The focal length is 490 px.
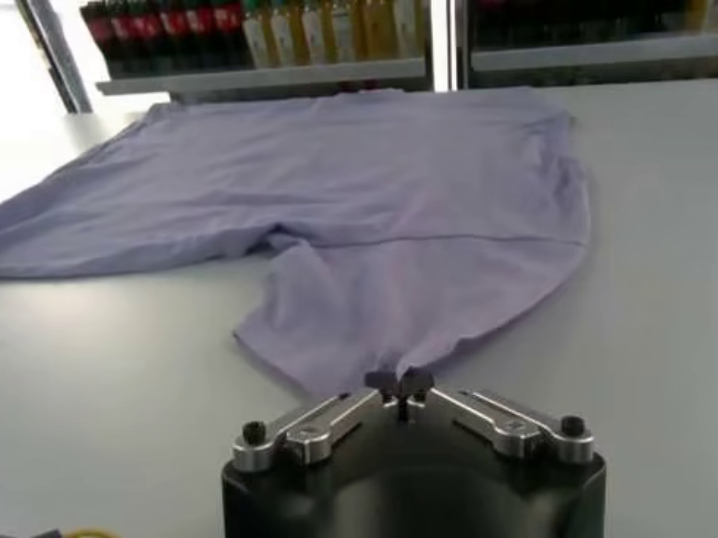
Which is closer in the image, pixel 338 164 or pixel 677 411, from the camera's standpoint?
pixel 677 411

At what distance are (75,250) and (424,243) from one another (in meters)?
0.29

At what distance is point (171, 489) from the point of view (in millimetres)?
222

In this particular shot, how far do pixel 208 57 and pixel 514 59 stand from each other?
74.6cm

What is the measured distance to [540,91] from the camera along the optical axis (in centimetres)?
58.8

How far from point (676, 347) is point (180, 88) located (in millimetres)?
1321

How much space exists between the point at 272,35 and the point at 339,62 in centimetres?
17.3

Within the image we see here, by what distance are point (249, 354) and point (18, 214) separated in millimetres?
352

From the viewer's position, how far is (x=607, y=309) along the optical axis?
0.27 metres

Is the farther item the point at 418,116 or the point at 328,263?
the point at 418,116

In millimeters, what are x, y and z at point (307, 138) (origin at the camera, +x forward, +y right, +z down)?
(554, -57, -148)

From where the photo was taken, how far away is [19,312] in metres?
0.36

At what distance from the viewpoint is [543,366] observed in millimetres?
245

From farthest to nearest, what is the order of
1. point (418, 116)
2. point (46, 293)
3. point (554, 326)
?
point (418, 116)
point (46, 293)
point (554, 326)

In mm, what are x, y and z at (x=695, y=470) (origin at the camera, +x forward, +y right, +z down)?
(189, 138, 82)

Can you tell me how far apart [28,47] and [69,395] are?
2357 mm

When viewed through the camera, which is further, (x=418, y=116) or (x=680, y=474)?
(x=418, y=116)

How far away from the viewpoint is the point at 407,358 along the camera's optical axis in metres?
0.25

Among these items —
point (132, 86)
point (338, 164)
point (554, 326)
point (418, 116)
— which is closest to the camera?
point (554, 326)

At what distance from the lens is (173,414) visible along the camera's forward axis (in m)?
0.26

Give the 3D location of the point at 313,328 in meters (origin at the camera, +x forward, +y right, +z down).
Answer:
(0.288, -0.026, 0.035)

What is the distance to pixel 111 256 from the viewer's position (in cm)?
38.7

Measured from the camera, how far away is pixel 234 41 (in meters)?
1.20
